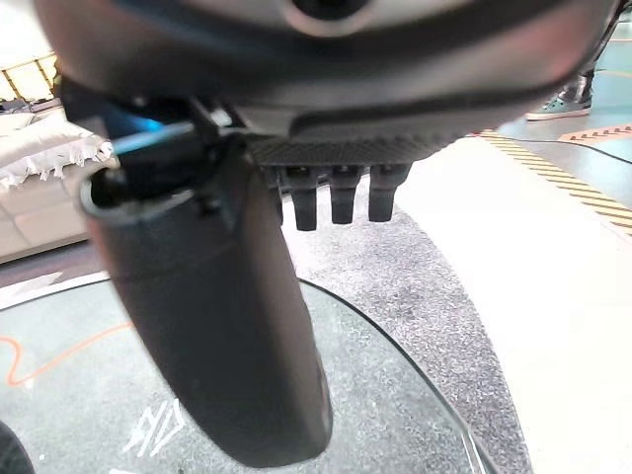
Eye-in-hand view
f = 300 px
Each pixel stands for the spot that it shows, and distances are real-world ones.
Point column 422, row 262 and point column 180, row 131 sit about 66.3 cm from each other.
From where the picture was taken, point column 422, row 262 is about 65.5 cm away.
As far as I can tell, point column 484, row 406 is 37.7 cm from the camera.
Going straight from point column 126, row 211 to point column 304, row 164 covers 3.5 cm.
